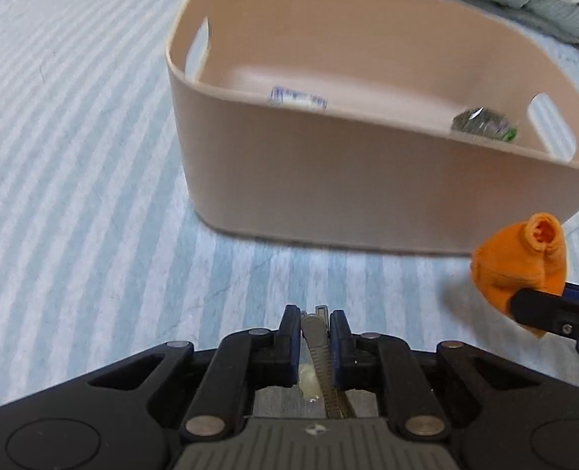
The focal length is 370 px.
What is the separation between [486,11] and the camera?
56.5cm

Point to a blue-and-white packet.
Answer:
[298,99]

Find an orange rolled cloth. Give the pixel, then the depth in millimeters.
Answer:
(524,258), 154 millimeters

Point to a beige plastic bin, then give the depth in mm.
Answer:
[366,196], 185 mm

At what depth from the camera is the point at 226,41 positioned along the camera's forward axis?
0.905ft

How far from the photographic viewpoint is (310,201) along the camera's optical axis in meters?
0.192

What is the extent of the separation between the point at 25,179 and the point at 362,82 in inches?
12.04

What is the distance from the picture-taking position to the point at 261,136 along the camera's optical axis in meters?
0.152

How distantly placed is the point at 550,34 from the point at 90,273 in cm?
91.6

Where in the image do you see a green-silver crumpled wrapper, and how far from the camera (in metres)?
(484, 122), 0.299 metres

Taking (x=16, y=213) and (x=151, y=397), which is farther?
(x=16, y=213)

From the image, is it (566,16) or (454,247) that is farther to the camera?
(566,16)

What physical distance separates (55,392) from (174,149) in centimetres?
22.4

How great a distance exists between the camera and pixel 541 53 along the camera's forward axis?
0.834ft

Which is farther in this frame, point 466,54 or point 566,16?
point 566,16

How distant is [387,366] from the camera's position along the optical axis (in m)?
0.082

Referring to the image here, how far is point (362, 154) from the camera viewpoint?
157 mm

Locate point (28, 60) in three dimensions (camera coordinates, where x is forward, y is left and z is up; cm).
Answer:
(30.1, 28.9, 18.6)

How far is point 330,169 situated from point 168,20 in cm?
33.1

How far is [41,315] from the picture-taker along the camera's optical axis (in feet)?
0.599

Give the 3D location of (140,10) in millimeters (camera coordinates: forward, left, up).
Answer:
(373, 189, 273)
